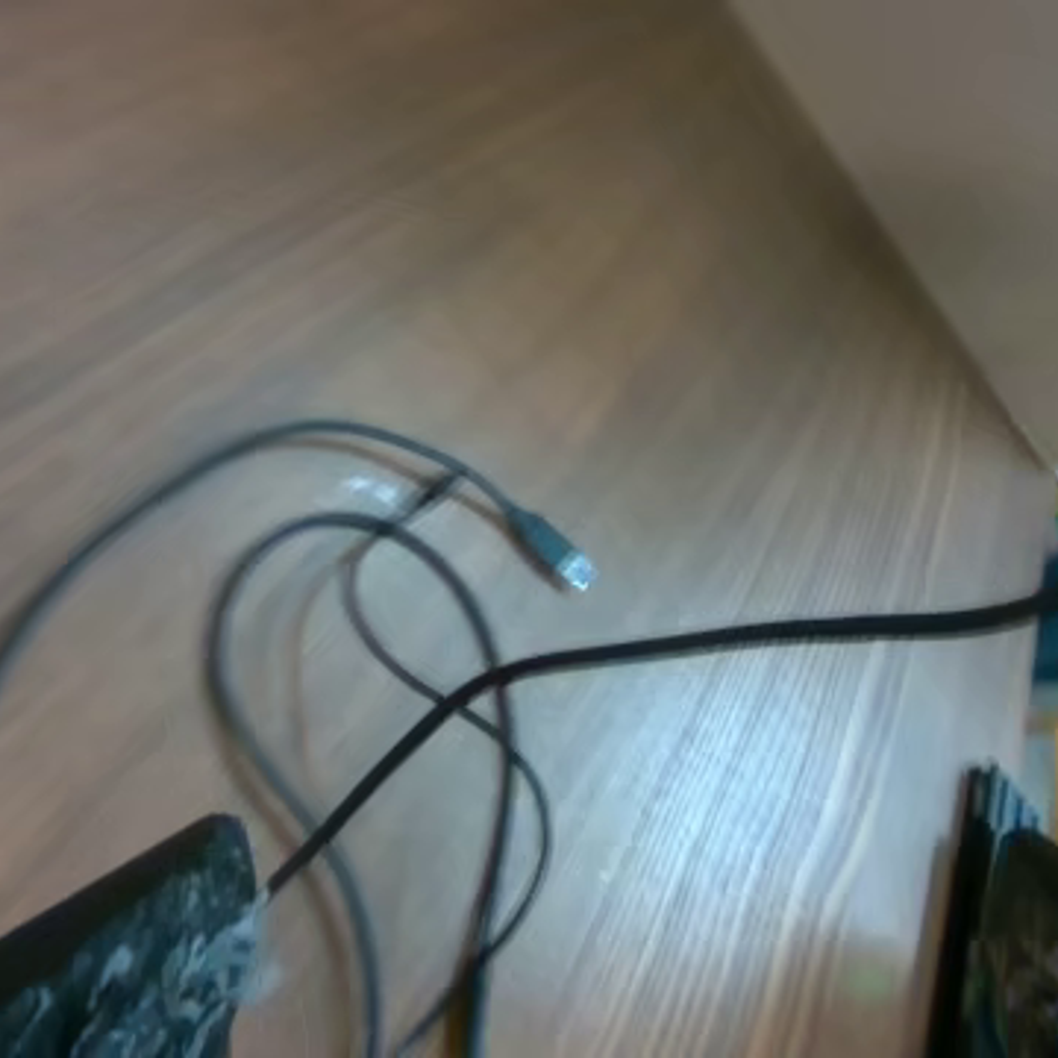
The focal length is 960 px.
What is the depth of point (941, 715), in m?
0.61
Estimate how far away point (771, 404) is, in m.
0.59
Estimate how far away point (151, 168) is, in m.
0.35
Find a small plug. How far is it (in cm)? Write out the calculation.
Pixel: (556, 556)
Opposite edges: (509, 513), (589, 583)
Size in pixels = √((589 - 509)² + (583 - 513)²) = 106 px
Physical size ≈ 4.8 cm
Distance from the camera = focal length · physical size / size in pixels = 960 · 4.8 / 106 = 43.5 cm
